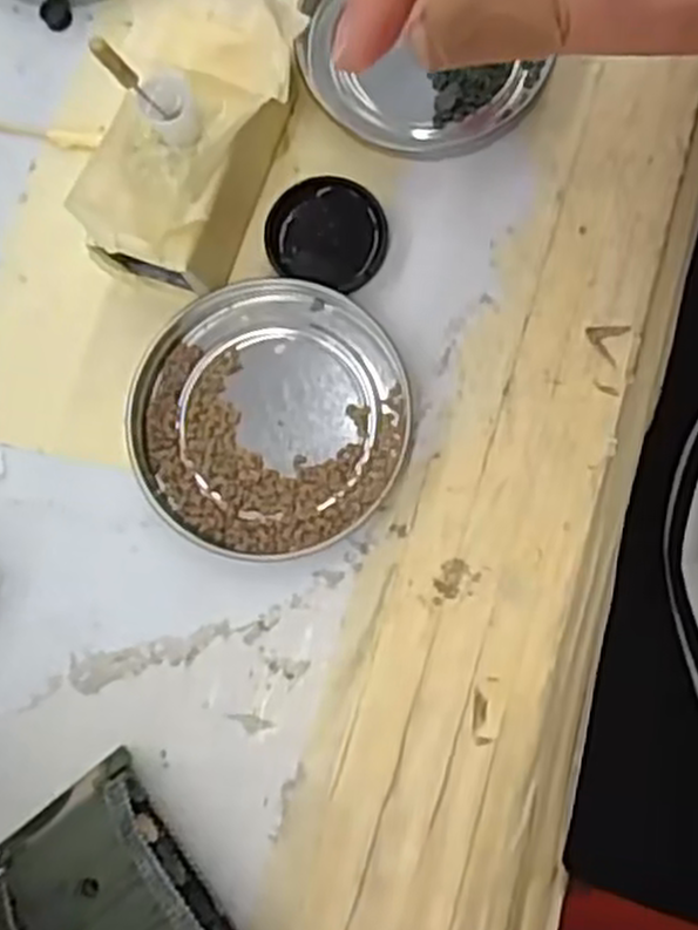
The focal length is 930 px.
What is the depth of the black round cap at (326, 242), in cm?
28.1
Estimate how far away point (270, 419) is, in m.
0.264
